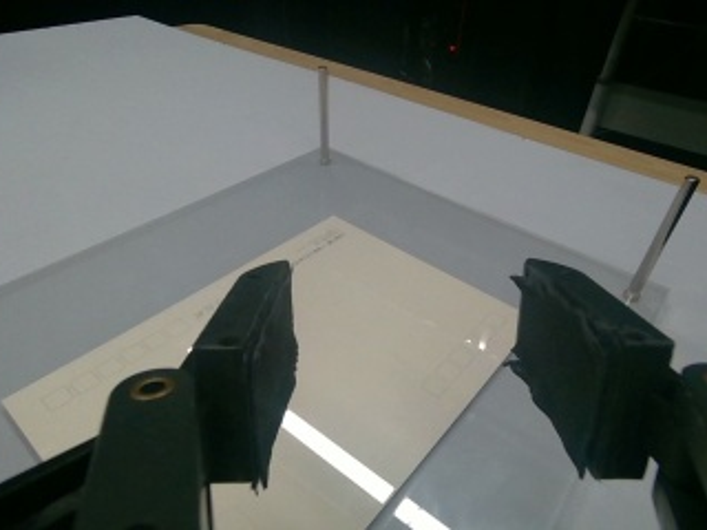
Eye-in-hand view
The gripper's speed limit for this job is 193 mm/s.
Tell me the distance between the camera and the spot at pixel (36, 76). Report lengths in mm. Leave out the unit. 471
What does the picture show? Two dark gripper fingers reach over a cream envelope or card and a clear sheet with upright posts, on a white tabletop.
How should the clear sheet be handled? Grip it gently by its edges and keep it level so that it doesn't get scratched or dropped.
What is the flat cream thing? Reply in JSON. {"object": "envelope or card"}
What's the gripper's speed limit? 193 mm/s
